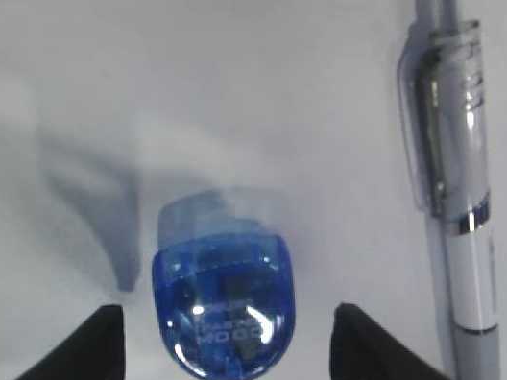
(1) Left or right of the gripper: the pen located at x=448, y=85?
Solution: Right
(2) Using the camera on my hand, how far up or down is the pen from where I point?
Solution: Up by 6.1 cm
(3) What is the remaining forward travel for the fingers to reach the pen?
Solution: 1.4 cm
